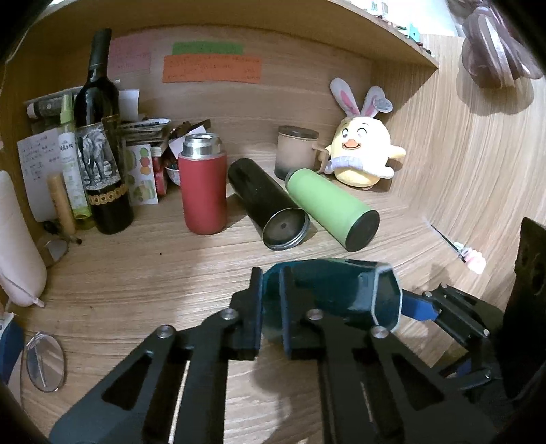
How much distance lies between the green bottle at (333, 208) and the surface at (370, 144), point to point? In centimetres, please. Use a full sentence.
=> The actual distance between the green bottle at (333, 208) and the surface at (370, 144) is close to 23.1 centimeters.
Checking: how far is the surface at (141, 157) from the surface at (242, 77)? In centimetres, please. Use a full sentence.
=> Measured point to point, the surface at (141, 157) and the surface at (242, 77) are 27.1 centimeters apart.
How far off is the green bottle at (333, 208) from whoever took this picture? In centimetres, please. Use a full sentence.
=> The distance between the lens and the green bottle at (333, 208) is 27.0 centimeters.
